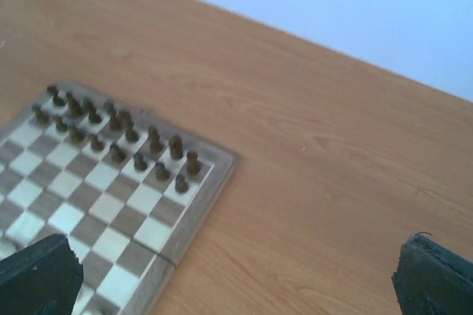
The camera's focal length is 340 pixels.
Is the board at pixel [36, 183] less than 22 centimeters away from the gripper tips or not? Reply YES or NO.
NO
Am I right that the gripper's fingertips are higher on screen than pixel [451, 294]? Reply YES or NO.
YES
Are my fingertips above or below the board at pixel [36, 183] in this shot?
below
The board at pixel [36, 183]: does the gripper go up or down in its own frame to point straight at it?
down
